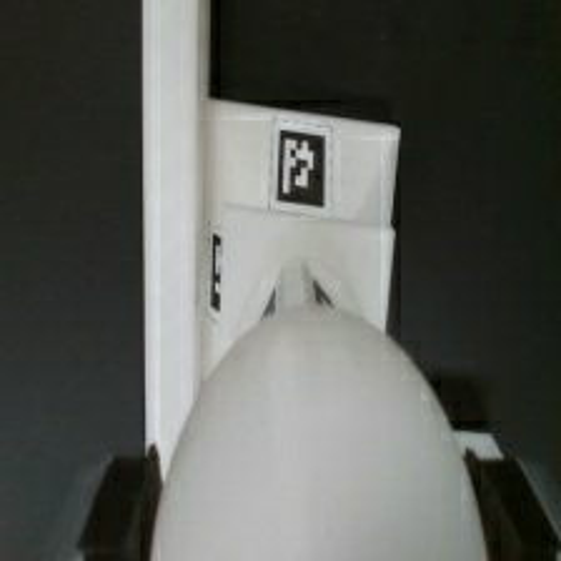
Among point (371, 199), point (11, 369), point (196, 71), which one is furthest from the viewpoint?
point (11, 369)

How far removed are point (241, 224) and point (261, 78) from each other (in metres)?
0.07

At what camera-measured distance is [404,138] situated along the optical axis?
186 mm

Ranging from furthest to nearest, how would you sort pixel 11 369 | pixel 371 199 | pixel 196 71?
pixel 11 369 → pixel 371 199 → pixel 196 71

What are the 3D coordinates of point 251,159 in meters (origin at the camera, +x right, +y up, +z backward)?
(-0.014, 0.029, -0.173)

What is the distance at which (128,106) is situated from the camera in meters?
0.18

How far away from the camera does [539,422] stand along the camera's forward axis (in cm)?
21.1

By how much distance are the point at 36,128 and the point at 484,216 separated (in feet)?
0.69

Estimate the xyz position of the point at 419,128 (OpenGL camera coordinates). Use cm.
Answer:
(6.3, 3.9, -18.5)

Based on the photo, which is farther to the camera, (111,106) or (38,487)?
(38,487)

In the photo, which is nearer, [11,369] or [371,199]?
[371,199]

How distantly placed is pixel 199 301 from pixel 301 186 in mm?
53

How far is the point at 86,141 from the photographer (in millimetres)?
182

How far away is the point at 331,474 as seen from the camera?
0.177ft

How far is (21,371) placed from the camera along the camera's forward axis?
0.20 m

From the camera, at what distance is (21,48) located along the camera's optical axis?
0.575ft

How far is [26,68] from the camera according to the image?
0.18 meters

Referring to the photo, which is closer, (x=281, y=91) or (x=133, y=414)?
(x=281, y=91)

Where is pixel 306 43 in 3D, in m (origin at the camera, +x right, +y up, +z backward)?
(0.010, 0.059, -0.178)

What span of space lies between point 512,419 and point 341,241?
14.0 centimetres

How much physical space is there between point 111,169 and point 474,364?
0.19m

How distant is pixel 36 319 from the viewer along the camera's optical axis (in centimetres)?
19.5

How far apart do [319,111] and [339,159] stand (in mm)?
18
